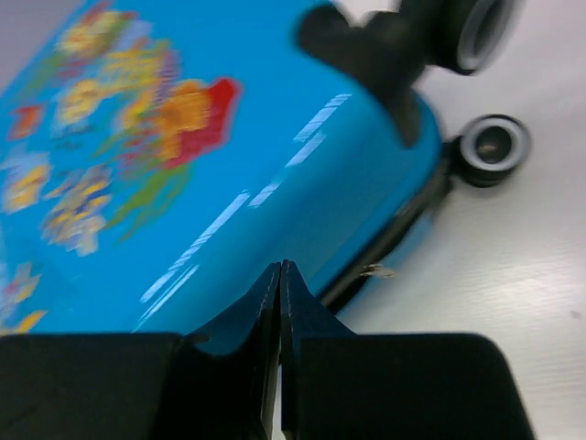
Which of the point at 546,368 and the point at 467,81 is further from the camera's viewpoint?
the point at 467,81

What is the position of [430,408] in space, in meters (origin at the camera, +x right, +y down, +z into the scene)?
(0.011, 0.015, 0.028)

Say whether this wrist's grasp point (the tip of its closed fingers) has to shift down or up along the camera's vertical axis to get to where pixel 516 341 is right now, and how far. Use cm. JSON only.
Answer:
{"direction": "down", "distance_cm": 8.4}

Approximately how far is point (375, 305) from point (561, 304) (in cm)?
15.6

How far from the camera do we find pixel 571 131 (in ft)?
1.082

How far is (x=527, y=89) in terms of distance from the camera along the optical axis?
1.184 ft

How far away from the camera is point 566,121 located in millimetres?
335

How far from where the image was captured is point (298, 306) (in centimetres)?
9.4

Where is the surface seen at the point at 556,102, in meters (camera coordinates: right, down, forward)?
(0.255, -0.114, 0.345)

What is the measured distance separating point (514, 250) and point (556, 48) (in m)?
0.218

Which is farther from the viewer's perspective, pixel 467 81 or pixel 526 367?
pixel 467 81

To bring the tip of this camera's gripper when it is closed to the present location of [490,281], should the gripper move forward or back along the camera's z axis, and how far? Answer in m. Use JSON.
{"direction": "forward", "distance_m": 0.172}

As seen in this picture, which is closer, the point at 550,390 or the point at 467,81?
the point at 550,390

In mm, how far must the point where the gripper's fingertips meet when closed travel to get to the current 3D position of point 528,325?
261

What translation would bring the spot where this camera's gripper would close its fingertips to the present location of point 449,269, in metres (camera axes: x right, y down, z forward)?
(0.153, 0.029, 0.192)

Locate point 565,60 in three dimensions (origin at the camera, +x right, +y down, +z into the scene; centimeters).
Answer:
(27.1, -15.7, 35.3)

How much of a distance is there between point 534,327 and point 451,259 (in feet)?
0.282

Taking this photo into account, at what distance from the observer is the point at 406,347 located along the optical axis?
0.031 metres

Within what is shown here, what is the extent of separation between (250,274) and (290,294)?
87 mm

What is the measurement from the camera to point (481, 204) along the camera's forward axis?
0.345m

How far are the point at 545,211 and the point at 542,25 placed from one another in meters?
0.209

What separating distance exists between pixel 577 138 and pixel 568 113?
2.9 centimetres

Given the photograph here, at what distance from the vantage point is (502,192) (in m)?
0.340

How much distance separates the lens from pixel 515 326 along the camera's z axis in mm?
302

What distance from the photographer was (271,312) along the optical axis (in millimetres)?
93
